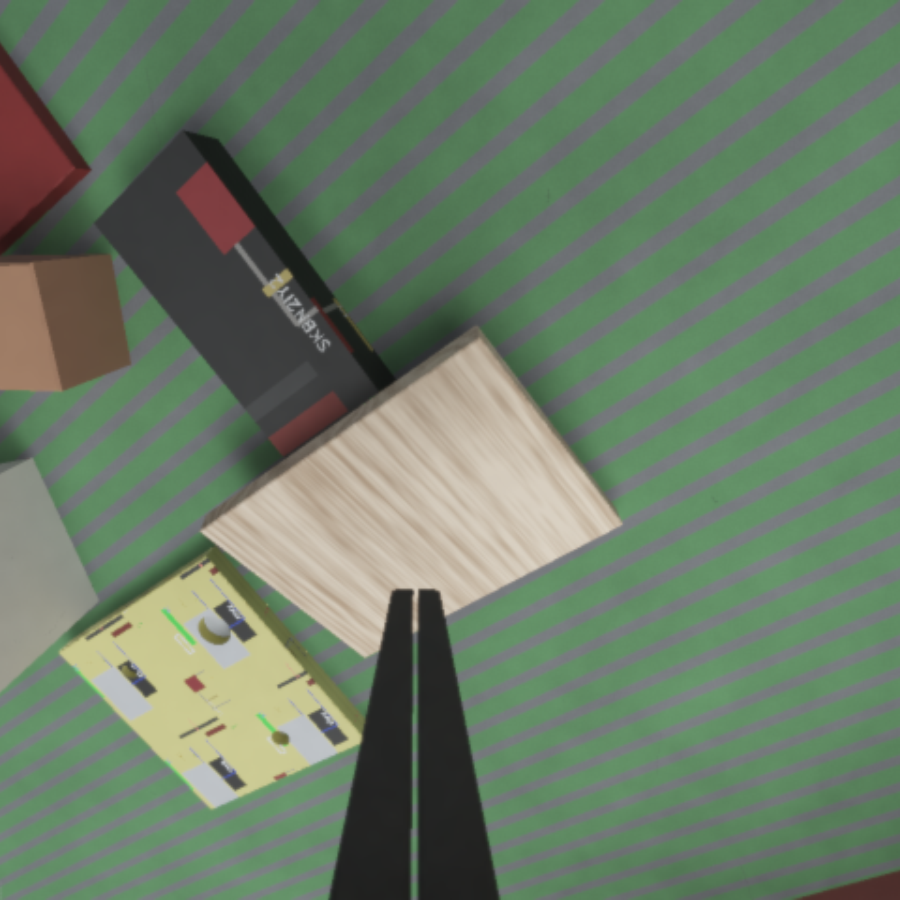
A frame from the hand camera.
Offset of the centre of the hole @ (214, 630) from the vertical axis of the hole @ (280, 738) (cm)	6.1
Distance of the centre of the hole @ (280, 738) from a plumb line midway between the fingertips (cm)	14.3
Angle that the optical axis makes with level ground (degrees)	68
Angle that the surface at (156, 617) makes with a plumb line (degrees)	90
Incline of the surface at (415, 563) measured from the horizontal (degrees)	16
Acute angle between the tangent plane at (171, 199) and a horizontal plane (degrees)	0
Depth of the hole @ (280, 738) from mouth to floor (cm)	0.6
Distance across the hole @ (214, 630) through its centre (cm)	1.5
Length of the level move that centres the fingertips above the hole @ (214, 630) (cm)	11.8
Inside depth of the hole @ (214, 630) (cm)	0.6
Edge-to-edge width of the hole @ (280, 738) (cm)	0.9
